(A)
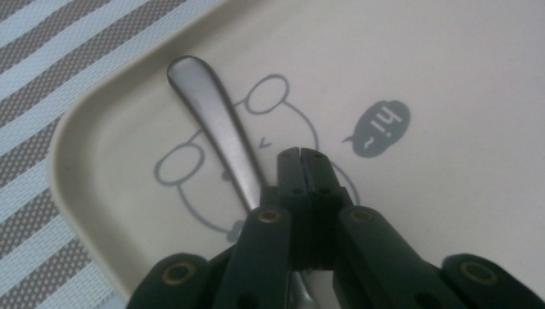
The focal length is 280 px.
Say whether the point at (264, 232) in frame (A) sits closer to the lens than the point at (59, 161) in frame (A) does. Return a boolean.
true

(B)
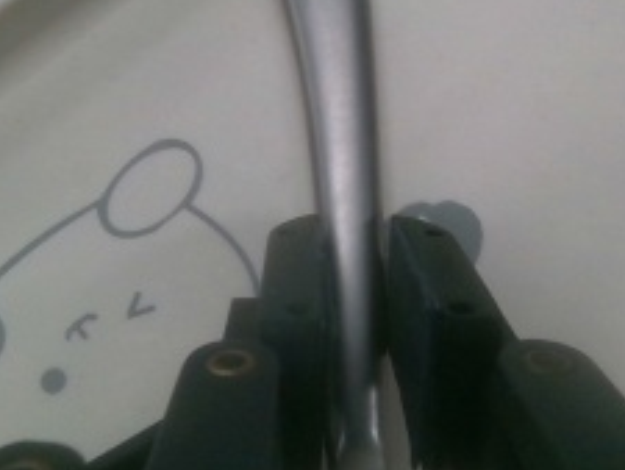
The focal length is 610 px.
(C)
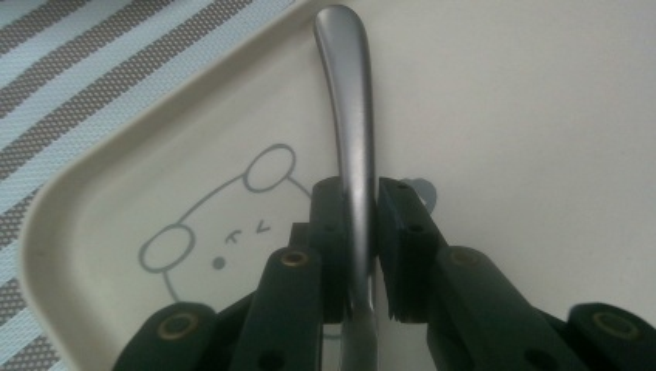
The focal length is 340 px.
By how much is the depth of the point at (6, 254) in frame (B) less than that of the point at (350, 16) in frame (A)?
0.9 inches

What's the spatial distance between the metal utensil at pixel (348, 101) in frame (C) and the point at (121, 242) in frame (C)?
3.8 inches

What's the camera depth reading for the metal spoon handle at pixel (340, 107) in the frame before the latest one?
4.2 inches

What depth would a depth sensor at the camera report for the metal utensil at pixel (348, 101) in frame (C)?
3.9 inches

